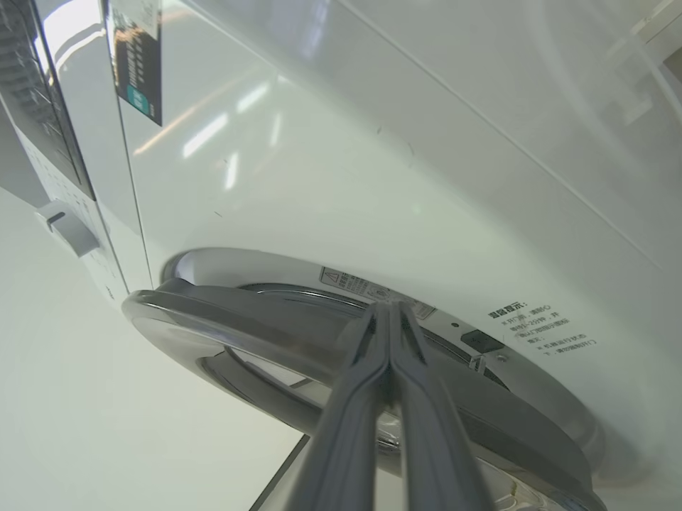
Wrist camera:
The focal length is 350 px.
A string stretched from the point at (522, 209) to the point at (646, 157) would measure 13.1 cm.
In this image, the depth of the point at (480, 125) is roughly 14.0 cm.
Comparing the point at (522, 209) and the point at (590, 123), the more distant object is the point at (590, 123).
